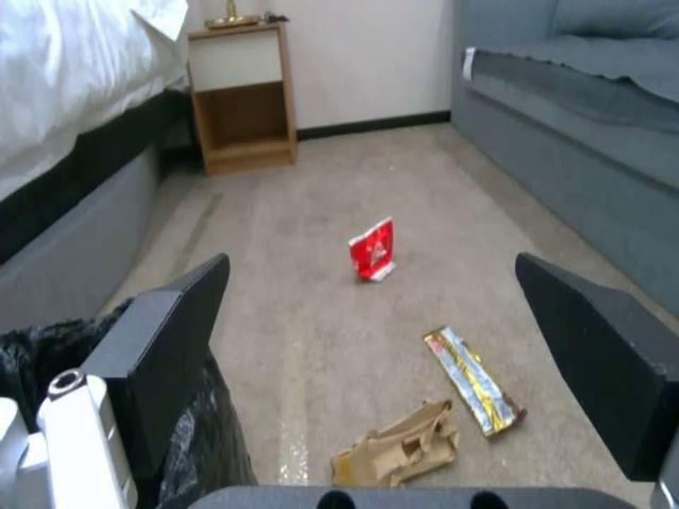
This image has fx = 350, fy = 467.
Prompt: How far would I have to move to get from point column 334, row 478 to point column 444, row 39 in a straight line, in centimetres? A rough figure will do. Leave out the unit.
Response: 171

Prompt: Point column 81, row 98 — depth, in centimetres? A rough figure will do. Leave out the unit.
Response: 76

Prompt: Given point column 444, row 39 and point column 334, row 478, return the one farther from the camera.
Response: point column 444, row 39

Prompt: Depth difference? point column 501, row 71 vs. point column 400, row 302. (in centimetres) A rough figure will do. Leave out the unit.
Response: 40

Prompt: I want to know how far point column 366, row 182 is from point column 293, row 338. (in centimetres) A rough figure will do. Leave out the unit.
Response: 72

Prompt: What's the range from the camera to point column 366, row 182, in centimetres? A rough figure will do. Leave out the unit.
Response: 131

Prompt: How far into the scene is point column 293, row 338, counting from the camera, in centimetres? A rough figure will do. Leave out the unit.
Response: 71

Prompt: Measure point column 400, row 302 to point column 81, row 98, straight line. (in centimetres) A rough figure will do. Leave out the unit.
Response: 78

